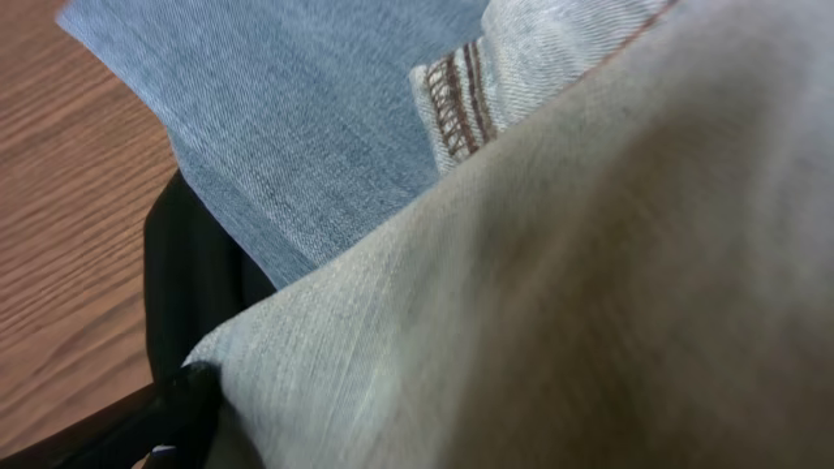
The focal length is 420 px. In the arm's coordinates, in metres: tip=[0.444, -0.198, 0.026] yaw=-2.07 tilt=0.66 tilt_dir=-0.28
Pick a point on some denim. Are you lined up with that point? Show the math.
Denim: at (267, 77)
Going straight down, the gripper lands at: (433, 369)
Offset right in the image ≈ -0.066 m
Offset up in the image ≈ 0.108 m
Image right, in the arm's axes = (cos(yaw), sin(yaw)) = (cos(-2.07), sin(-2.07)) = (-0.479, -0.878)
Image up, in the arm's axes = (-sin(yaw), cos(yaw)) = (0.878, -0.479)
Move = offset right · image right + offset up · image up = -0.066 · (-0.479, -0.878) + 0.108 · (0.878, -0.479) = (0.126, 0.006) m
New position = tip + move = (0.444, -0.198) + (0.126, 0.006) = (0.570, -0.192) m
Distance to move = √(0.126² + 0.006²) = 0.126 m
Lined up (within 0.02 m)? 0.126 ≥ 0.02, so no
